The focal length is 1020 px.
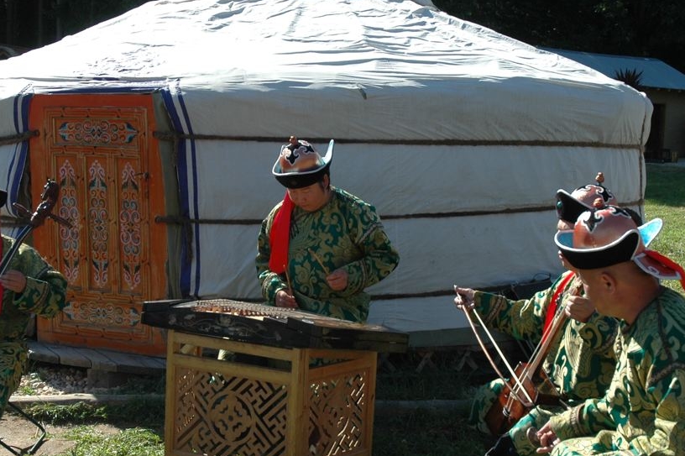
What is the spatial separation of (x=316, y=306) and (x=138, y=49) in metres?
2.31

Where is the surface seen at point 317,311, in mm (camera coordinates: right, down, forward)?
(-105, 352, 4323)

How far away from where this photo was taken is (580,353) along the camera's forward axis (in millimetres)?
3283

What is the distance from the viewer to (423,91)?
5.51 m

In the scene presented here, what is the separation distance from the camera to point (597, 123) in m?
6.25

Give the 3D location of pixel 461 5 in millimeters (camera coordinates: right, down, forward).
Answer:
(2115, -3958, 18284)

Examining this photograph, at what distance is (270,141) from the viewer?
5399 mm

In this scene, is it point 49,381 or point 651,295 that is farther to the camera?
point 49,381

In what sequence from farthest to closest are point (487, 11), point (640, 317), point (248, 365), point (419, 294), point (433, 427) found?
1. point (487, 11)
2. point (419, 294)
3. point (433, 427)
4. point (248, 365)
5. point (640, 317)

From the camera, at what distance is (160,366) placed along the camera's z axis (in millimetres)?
5388

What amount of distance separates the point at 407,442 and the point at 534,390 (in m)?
1.04

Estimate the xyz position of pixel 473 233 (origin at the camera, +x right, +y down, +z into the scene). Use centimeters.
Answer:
(75, 3, 584)

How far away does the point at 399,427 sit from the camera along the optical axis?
15.6 feet

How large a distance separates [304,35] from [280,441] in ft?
9.83

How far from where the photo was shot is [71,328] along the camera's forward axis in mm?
5785

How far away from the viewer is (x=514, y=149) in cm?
593

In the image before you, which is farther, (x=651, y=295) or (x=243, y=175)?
(x=243, y=175)

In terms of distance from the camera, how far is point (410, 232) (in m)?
5.67

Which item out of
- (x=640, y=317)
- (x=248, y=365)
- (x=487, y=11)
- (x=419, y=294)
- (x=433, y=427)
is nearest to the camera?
(x=640, y=317)

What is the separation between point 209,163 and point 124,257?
2.48 ft

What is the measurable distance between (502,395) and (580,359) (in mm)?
485

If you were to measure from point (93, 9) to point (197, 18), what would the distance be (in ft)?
40.7

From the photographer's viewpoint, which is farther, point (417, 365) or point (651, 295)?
point (417, 365)
